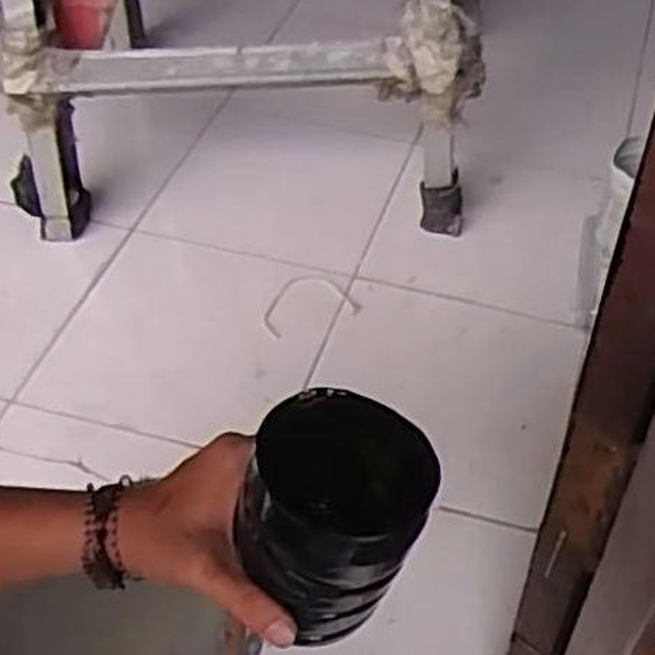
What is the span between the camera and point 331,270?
3.773ft

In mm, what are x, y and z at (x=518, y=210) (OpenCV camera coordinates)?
(258, -155, 1200)

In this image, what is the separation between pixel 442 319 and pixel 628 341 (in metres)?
0.716

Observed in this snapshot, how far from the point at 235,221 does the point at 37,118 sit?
0.258 m

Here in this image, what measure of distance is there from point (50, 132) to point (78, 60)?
0.141 meters

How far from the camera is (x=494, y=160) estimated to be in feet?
4.170

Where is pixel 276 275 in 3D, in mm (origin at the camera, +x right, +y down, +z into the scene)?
(-61, -63, 1158)

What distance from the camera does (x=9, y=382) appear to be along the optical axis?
1.066 m

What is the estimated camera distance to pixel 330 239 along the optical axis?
3.841 ft

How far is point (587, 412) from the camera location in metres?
0.404

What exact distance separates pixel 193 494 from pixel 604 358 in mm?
222

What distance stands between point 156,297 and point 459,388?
15.63 inches

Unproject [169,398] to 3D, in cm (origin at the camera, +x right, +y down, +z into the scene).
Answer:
(-17.7, 8.3, 104.5)

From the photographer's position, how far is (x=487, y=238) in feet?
3.862

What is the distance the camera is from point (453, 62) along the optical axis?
100.1 centimetres

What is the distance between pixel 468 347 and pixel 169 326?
36.4 cm

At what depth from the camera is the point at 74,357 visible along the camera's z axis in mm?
1087

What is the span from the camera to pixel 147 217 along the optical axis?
1.234 m
